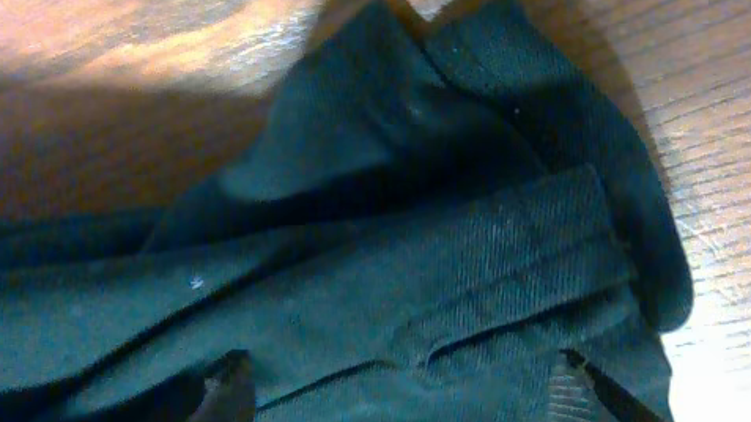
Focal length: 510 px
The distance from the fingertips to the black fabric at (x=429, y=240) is 3.1cm.
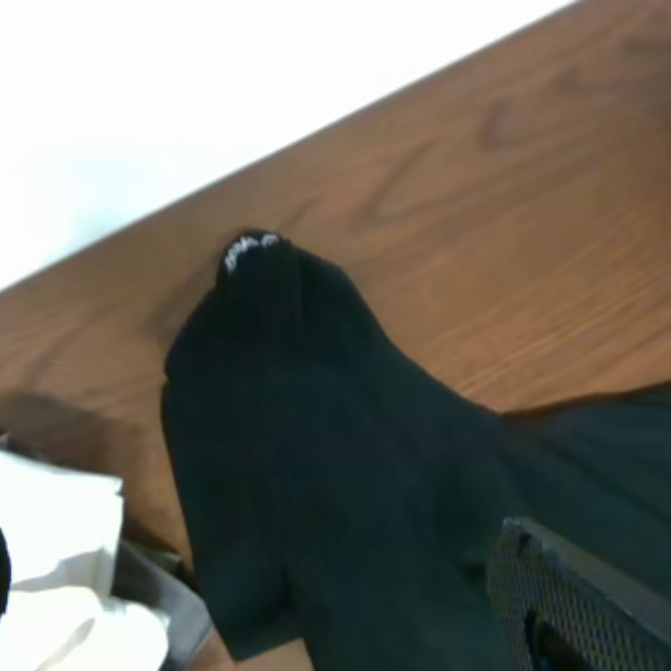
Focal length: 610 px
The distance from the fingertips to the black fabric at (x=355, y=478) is 34.3cm.
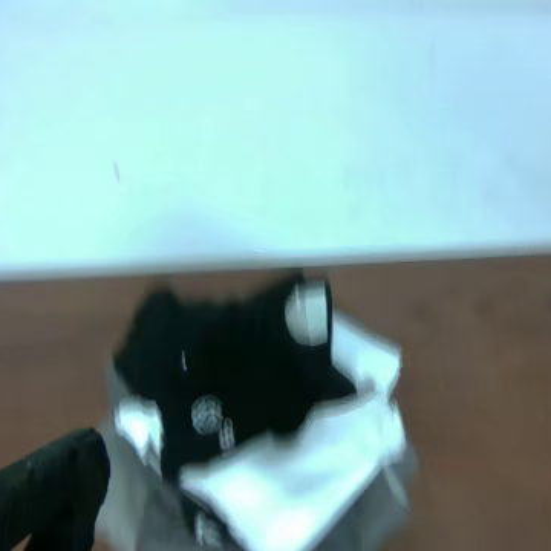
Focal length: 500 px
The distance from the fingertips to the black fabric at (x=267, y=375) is 33.4cm.
